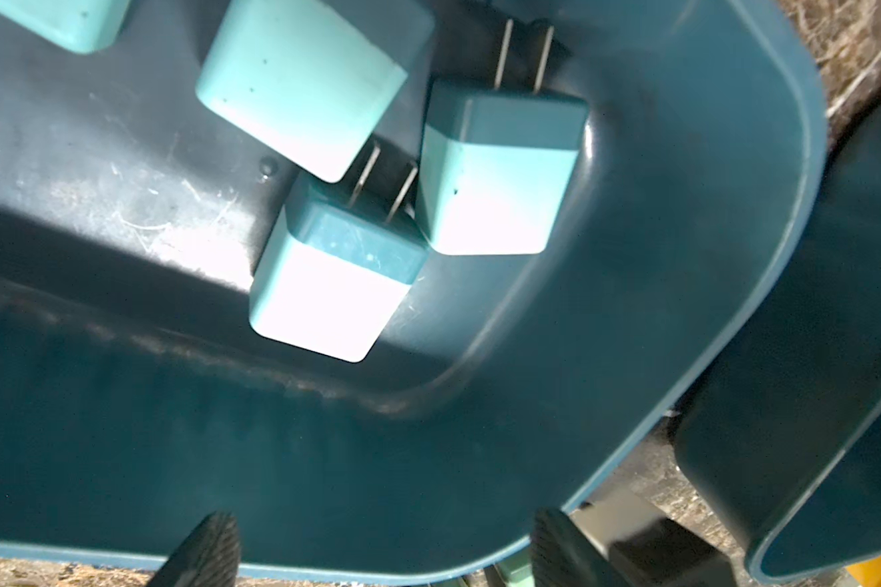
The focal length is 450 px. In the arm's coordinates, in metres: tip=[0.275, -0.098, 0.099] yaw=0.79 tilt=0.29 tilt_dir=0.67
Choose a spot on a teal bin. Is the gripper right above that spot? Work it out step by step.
Teal bin: at (857, 413)
Spot straight below the gripper: (331, 362)
Offset right in the picture ≈ 0.190 m
Offset up in the picture ≈ -0.033 m
Picture right, in the arm's axes = (cos(yaw), sin(yaw)) = (cos(0.79), sin(0.79)) = (0.704, 0.710)
Picture up, in the arm's axes = (-sin(yaw), cos(yaw)) = (-0.710, 0.704)
Move = offset right * picture right + offset up * picture up = 0.190 * (0.704, 0.710) + (-0.033) * (-0.710, 0.704) = (0.157, 0.112) m
Target = tip + move = (0.275, -0.098) + (0.157, 0.112) = (0.432, 0.014) m
Distance to move = sqrt(0.157^2 + 0.112^2) = 0.193 m
Lined up (within 0.02 m)? 0.193 >= 0.02, so no
